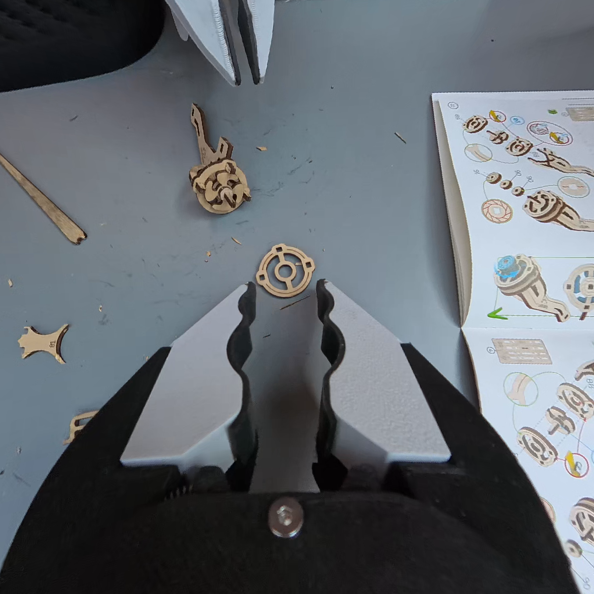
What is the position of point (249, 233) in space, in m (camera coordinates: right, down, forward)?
(-0.028, -0.036, 0.173)

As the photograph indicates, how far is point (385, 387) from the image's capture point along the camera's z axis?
0.079 metres

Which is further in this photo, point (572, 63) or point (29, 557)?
point (572, 63)

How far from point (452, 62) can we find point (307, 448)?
0.846 ft

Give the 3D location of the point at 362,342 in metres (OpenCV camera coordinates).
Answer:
(0.021, 0.015, 0.096)

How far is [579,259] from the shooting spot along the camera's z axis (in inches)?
5.73

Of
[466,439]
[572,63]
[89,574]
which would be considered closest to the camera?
[89,574]

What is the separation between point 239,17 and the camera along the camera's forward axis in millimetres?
134

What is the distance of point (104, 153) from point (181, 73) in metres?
0.078

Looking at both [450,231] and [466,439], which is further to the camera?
[450,231]

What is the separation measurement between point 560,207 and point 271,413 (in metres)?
0.179

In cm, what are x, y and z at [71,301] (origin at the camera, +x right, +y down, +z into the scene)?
(-12.6, 0.4, 16.2)

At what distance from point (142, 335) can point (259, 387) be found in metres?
0.069

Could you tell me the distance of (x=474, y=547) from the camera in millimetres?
45

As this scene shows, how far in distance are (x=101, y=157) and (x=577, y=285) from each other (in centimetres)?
27.5

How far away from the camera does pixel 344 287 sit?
16.2 cm

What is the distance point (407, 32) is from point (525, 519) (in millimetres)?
279

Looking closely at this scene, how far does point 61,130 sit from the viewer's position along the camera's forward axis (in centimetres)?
19.8

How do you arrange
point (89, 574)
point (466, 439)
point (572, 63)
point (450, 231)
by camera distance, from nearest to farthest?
point (89, 574) < point (466, 439) < point (450, 231) < point (572, 63)

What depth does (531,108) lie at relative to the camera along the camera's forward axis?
19.1 centimetres

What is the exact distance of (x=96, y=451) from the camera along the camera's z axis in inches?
2.43

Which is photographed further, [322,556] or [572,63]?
[572,63]

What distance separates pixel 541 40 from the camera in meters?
0.212
